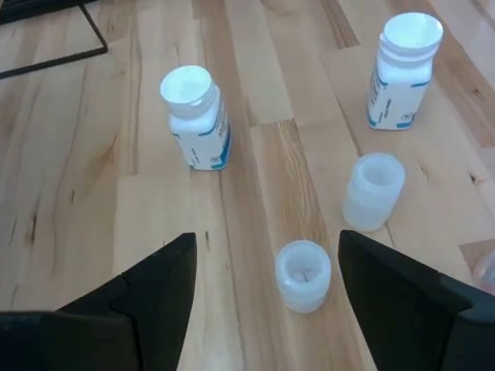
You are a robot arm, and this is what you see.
Left or right: where is the small translucent bottle at x=375, y=183 relative to the jaws?
right
Going 8 centimeters along the direction the fingers point: short of the small translucent bottle at x=375, y=183 still? Return a boolean.
true
